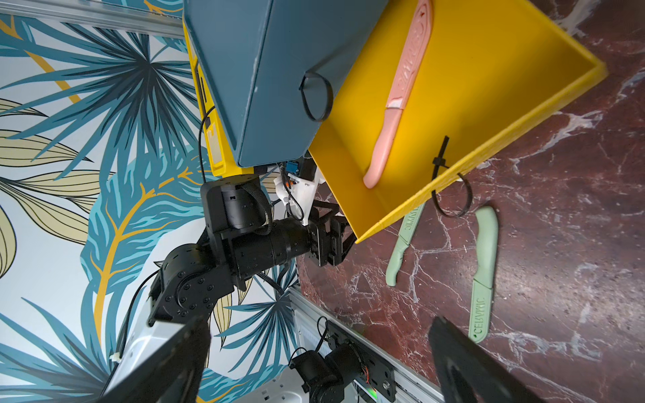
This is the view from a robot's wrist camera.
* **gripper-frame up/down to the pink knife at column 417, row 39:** Up 11.4 cm
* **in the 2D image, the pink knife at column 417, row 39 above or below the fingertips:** Above
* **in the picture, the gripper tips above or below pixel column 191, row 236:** Below
